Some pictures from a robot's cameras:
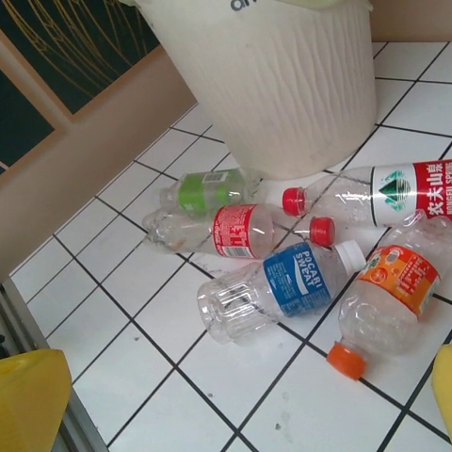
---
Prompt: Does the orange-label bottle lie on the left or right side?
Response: Right.

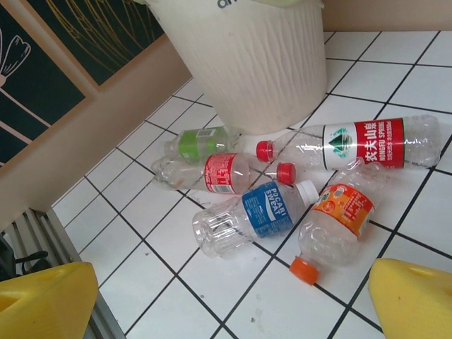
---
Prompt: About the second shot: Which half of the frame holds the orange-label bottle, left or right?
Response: Right.

